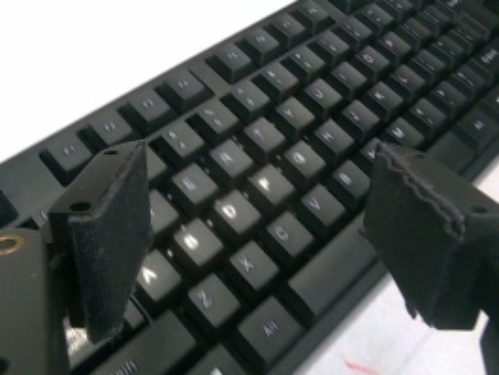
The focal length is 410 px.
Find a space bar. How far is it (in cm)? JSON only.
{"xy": [343, 260], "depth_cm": 15.0}
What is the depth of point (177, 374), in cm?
12.8
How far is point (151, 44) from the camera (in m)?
0.217
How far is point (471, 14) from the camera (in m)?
0.228
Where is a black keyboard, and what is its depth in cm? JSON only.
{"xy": [424, 66], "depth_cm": 20.2}
